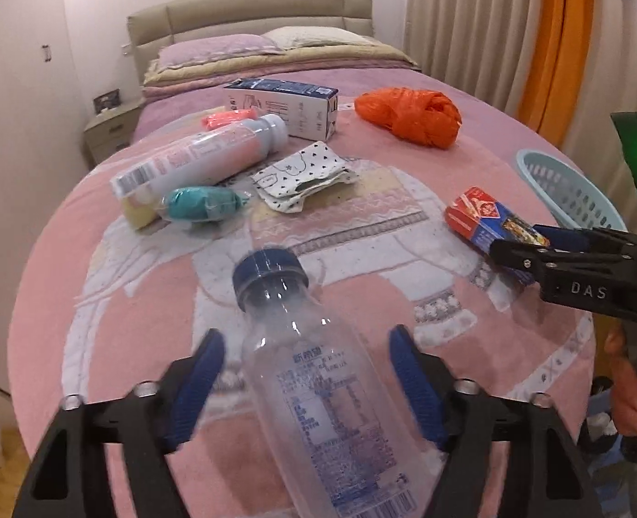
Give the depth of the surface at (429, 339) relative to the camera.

15.0 centimeters

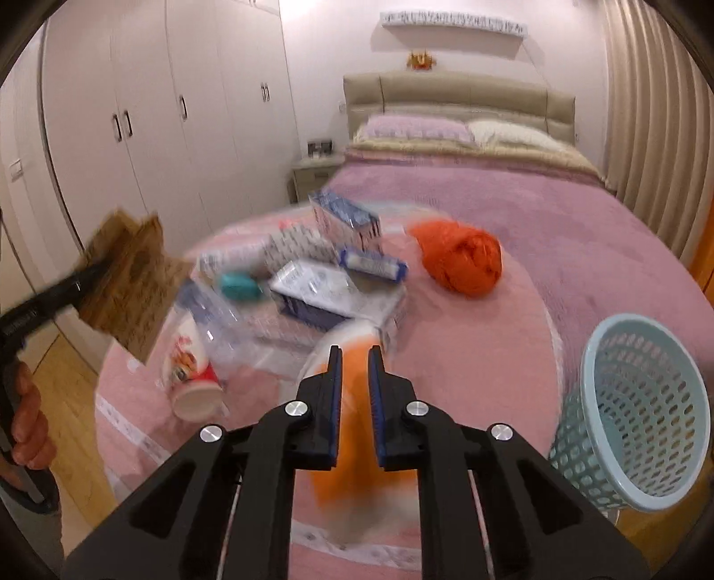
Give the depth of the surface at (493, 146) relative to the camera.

127.9 centimeters

